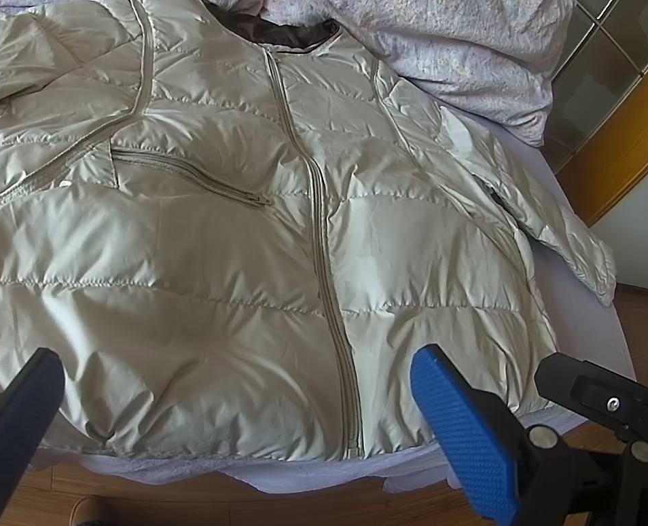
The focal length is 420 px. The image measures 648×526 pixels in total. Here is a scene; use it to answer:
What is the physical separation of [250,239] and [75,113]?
163 mm

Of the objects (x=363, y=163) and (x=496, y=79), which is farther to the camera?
(x=496, y=79)

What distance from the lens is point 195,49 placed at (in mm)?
382

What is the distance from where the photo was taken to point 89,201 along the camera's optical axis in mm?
203

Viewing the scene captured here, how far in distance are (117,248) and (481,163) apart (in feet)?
1.379

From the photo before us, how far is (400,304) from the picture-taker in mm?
288

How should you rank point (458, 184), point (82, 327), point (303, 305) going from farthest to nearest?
1. point (458, 184)
2. point (303, 305)
3. point (82, 327)

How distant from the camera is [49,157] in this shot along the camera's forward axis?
0.209m

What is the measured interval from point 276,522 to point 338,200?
80.9cm

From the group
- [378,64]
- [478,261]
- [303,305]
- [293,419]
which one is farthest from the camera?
[378,64]

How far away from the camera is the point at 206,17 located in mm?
420

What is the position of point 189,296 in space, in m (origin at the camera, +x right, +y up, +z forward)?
(-0.073, -0.019, 0.219)

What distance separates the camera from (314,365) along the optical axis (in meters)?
0.239

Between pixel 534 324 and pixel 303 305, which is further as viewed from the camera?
pixel 534 324

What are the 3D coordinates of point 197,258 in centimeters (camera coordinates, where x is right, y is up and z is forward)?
(-7.2, 0.2, 23.0)

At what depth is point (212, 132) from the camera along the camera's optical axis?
288mm

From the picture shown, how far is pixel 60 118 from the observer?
0.242 metres

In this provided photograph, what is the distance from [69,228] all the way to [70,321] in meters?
0.056

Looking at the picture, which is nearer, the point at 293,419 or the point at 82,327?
the point at 82,327

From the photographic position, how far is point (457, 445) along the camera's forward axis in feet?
0.305

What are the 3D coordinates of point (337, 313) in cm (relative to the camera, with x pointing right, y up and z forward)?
(0.9, -3.3, 27.8)

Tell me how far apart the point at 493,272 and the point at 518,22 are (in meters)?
0.520

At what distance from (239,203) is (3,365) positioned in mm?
189
